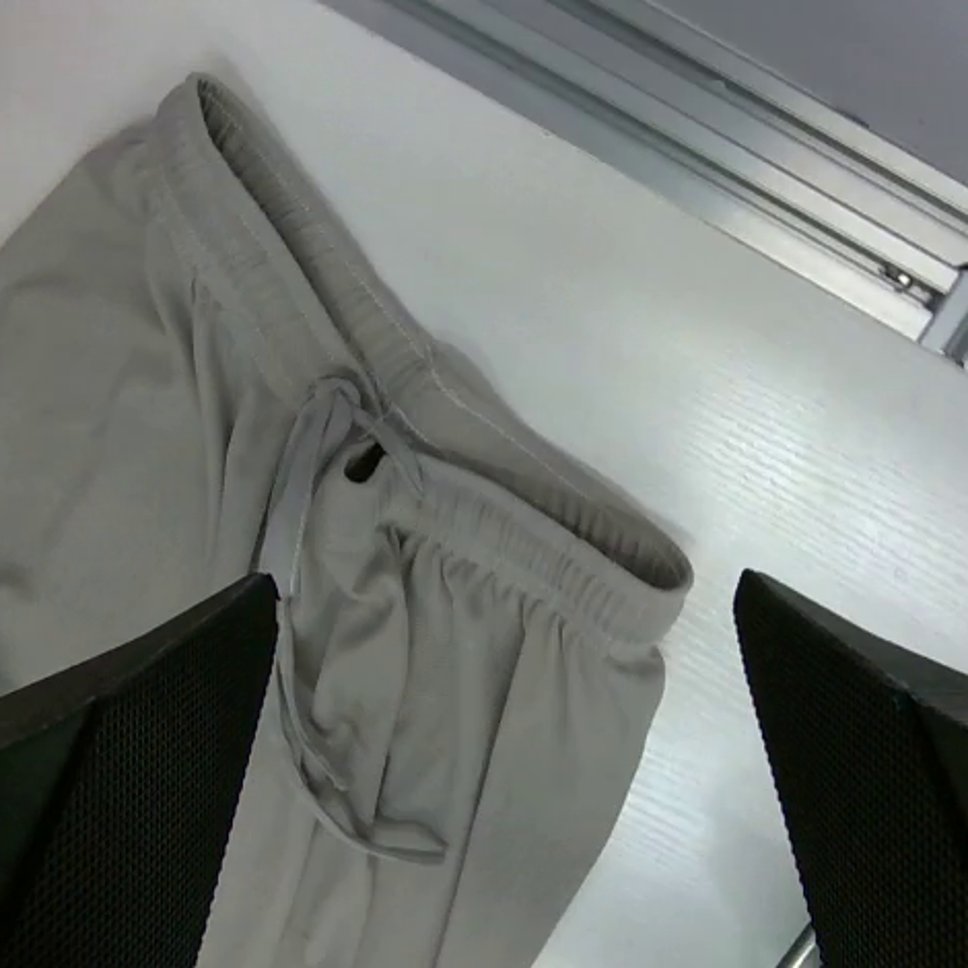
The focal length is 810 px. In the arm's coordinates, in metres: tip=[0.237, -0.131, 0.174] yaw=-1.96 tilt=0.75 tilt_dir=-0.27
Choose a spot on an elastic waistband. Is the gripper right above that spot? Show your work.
Elastic waistband: at (476, 507)
Spot straight below the gripper: (551, 481)
Gap right in the picture ≈ -0.029 m
Gap up in the picture ≈ -0.010 m
Picture right, in the arm's axes = (cos(yaw), sin(yaw)) = (cos(-1.96), sin(-1.96)) = (-0.379, -0.925)
Picture up, in the arm's axes = (-sin(yaw), cos(yaw)) = (0.925, -0.379)
Move = gap right × picture right + gap up × picture up = -0.029 × (-0.379, -0.925) + (-0.010) × (0.925, -0.379) = (0.002, 0.031) m
New position = tip + move = (0.237, -0.131) + (0.002, 0.031) = (0.239, -0.100) m
Distance to move = √(0.002² + 0.031²) = 0.031 m
Lined up (within 0.02 m)? 0.031 ≥ 0.02, so no
